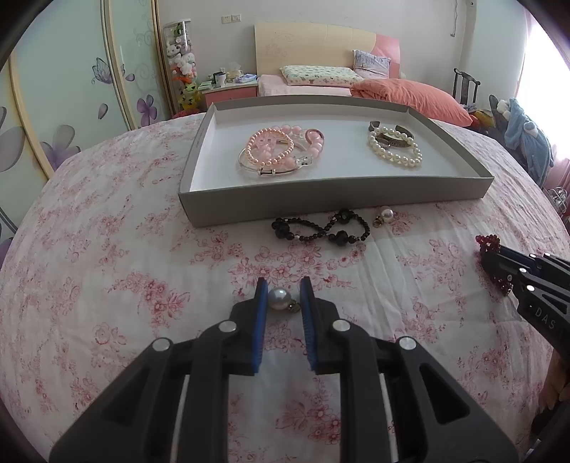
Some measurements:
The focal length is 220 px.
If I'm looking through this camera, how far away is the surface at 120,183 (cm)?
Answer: 20.5 cm
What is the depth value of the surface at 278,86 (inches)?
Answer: 54.7 in
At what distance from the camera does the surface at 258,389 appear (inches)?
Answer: 3.6 in
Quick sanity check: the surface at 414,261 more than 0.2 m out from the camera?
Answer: No
